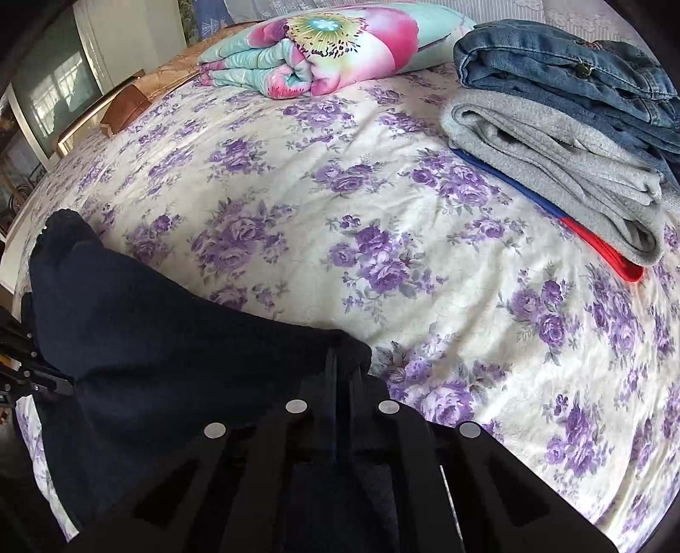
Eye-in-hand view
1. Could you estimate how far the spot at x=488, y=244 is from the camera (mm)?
138 mm
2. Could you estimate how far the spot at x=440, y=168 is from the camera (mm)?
173 mm
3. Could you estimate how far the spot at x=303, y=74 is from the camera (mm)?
214 mm
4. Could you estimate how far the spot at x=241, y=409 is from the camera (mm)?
103 mm
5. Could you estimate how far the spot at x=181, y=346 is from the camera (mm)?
112 mm
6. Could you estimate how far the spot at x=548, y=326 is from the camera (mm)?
109 mm
